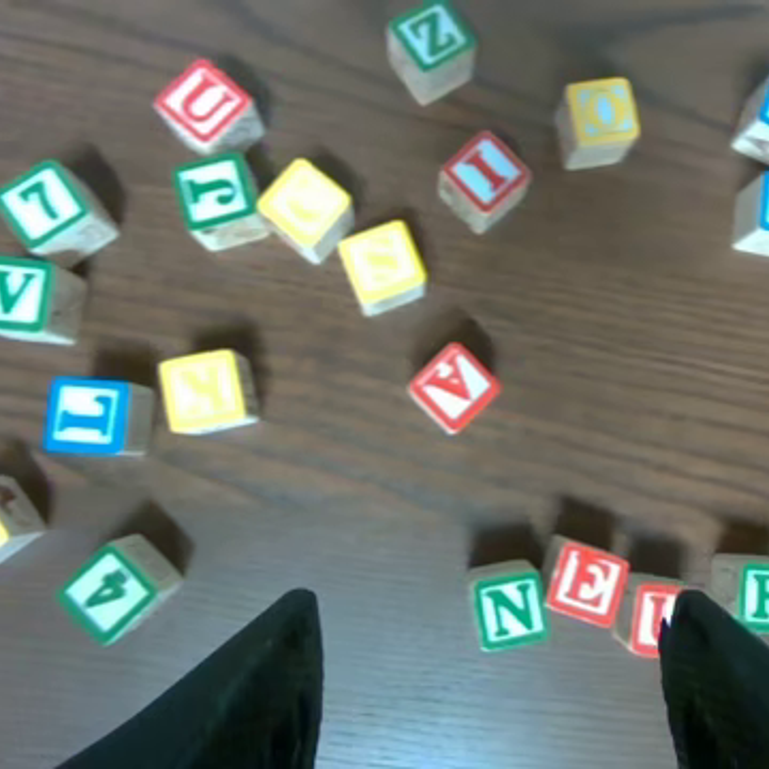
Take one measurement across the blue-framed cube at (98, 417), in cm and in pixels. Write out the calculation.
Real size ≈ 3.0 cm
Opposite edges: (96, 454), (101, 379)
Size in pixels = √((101 - 96)² + (454 - 379)²) = 75 px
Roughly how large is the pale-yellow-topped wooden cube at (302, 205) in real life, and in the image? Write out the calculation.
Real size ≈ 3.7 cm
Opposite edges: (274, 181), (341, 238)
Size in pixels = √((341 - 274)² + (238 - 181)²) = 88 px
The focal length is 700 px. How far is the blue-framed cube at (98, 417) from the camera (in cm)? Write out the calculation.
Depth = focal length · real size / size in pixels = 700 · 3.0 / 75 = 28.0 cm
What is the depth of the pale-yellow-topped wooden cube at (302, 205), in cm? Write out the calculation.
Depth = focal length · real size / size in pixels = 700 · 3.7 / 88 = 29.4 cm
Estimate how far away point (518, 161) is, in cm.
31.1
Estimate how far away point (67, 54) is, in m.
0.323
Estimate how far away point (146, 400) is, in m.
0.302
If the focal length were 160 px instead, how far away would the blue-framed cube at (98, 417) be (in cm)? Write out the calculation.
Depth = focal length · real size / size in pixels = 160 · 3.0 / 75 = 6.4 cm
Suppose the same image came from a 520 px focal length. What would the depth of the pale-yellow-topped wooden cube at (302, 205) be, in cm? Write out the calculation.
Depth = focal length · real size / size in pixels = 520 · 3.7 / 88 = 21.9 cm
